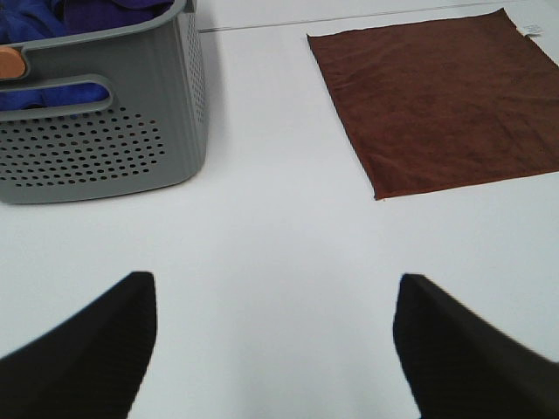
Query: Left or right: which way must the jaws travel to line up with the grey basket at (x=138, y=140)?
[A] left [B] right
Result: [A] left
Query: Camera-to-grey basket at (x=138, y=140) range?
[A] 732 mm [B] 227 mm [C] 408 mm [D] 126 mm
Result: [C] 408 mm
